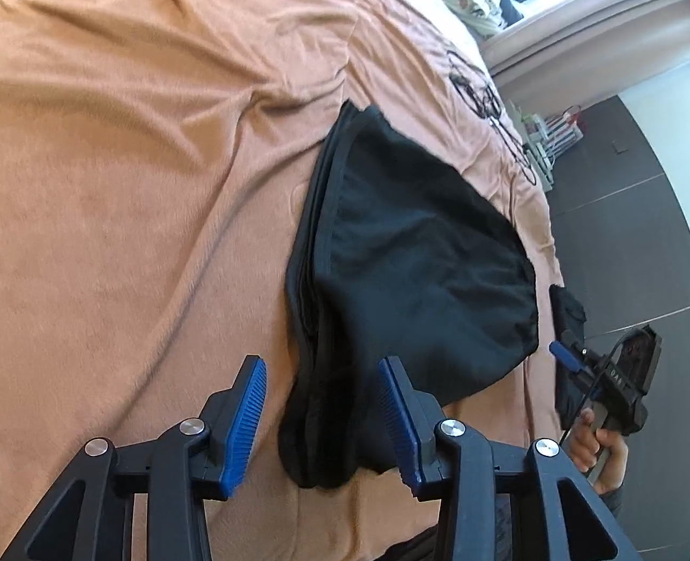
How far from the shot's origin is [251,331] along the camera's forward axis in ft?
0.523

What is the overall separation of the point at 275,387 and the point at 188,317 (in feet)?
0.187

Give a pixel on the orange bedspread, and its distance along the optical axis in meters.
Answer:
(101,130), 0.122 meters

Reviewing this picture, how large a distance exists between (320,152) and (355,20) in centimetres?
28.2

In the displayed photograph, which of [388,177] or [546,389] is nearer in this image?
[388,177]

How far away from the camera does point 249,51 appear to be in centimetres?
21.3

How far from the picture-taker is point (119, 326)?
11.3 cm

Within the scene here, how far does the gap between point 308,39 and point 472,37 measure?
4.273 ft

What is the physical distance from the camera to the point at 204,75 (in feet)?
0.575

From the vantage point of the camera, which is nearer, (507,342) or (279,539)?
(279,539)

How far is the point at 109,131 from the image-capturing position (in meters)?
0.125

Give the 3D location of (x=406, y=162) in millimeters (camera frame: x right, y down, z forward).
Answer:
(54, -102, 270)

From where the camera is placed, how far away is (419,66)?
42.7cm

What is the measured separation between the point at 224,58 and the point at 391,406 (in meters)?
0.244

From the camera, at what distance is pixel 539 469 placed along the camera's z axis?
58mm

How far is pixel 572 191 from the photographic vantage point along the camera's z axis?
57.26 inches

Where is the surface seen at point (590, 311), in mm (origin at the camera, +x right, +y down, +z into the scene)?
(1204, 154, 1272)

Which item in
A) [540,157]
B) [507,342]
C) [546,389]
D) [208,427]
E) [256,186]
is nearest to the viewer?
[208,427]
